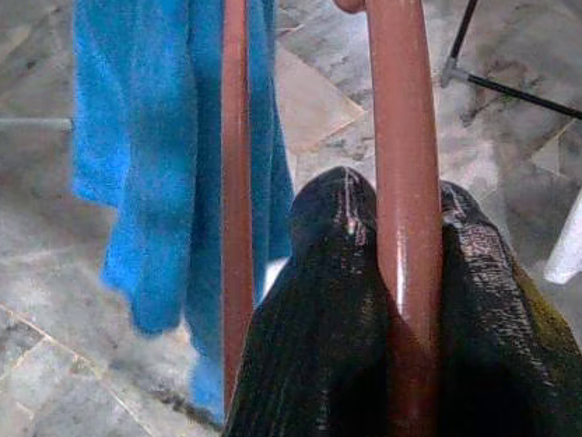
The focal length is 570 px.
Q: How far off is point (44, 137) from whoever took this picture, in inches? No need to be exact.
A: ~41in
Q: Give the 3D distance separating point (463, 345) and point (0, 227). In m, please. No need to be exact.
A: ~1.00m
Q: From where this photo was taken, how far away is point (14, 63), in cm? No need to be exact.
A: ~114cm
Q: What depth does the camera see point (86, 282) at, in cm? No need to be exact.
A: ~89cm
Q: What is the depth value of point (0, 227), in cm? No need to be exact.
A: ~94cm
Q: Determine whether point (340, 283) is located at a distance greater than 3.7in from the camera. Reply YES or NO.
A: NO
